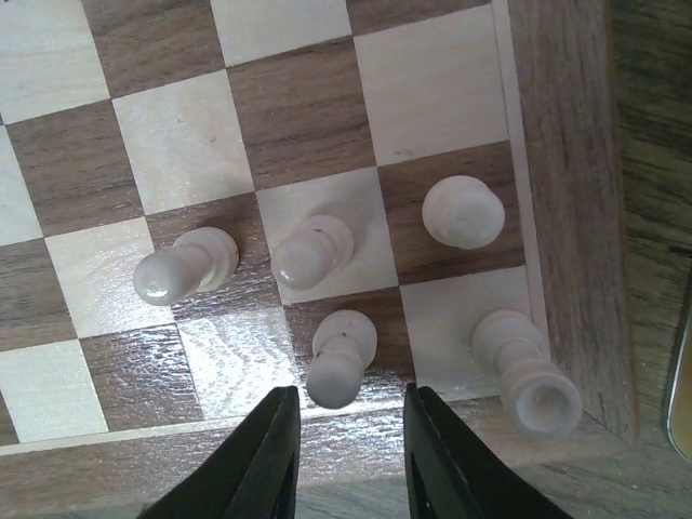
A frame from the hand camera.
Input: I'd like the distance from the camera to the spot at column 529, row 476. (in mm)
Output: approximately 138 mm
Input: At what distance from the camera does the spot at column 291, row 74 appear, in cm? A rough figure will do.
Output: approximately 10 cm
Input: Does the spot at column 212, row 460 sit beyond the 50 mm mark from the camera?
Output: yes
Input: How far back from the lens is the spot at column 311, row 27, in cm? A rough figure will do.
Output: approximately 10 cm
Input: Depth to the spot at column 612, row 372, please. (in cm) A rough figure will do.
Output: approximately 10 cm
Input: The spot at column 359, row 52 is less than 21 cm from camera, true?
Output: yes
